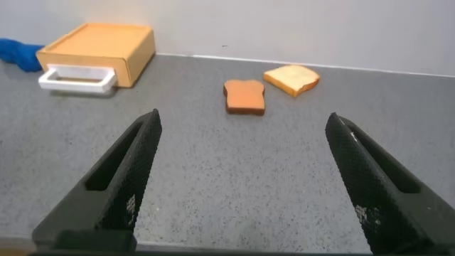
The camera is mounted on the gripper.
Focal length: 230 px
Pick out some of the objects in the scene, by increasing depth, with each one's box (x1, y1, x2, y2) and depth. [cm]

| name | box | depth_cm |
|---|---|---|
| brown toast slice | [223, 80, 265, 116] | 51.1 |
| orange box | [36, 23, 155, 87] | 54.1 |
| blue object | [0, 38, 44, 72] | 58.9 |
| white bread slice | [264, 65, 320, 97] | 59.1 |

